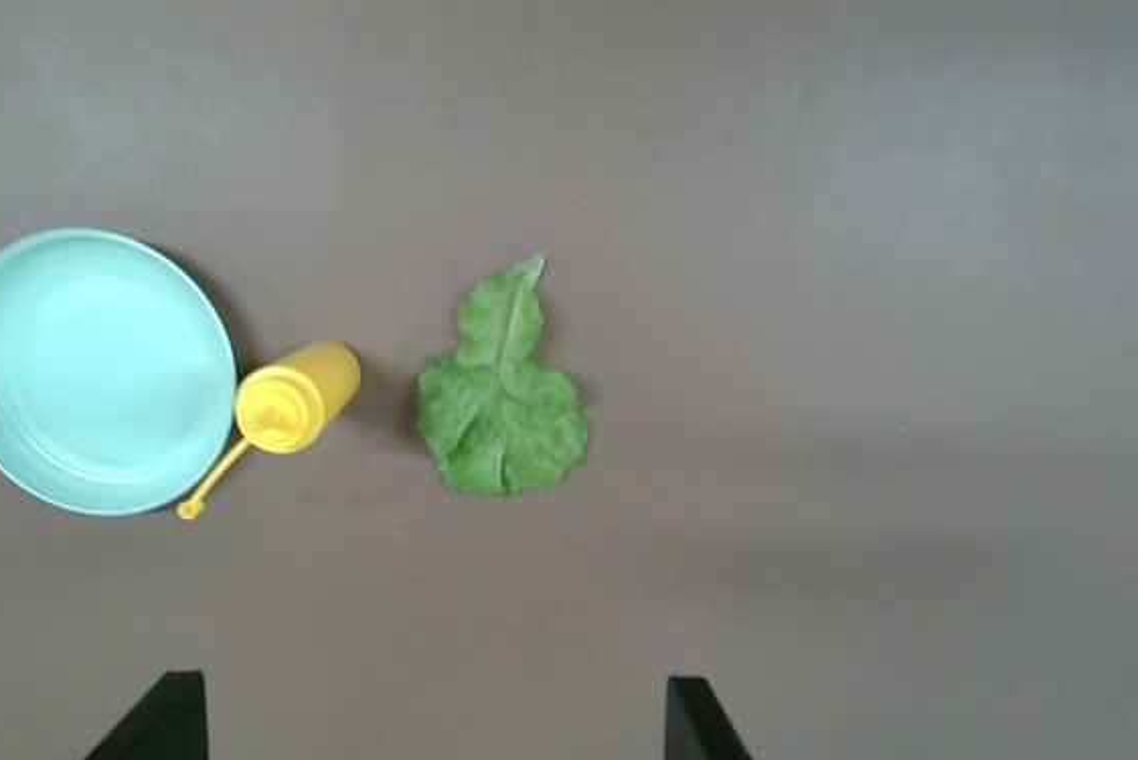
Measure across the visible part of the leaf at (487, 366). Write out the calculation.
Real size ≈ 14.2 cm
Edge pixels: (469, 298), (521, 492)
Size in pixels = √((521 − 469)² + (492 − 298)²) = 201 px
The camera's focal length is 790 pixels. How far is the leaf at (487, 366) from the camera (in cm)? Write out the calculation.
Distance from the camera = focal length × real size / size in pixels = 790 × 14.2 / 201 = 55.8 cm
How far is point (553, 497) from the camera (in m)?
0.572
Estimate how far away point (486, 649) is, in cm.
59.8
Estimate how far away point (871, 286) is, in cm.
53.5
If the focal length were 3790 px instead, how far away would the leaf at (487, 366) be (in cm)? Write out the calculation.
Distance from the camera = focal length × real size / size in pixels = 3790 × 14.2 / 201 = 267.8 cm
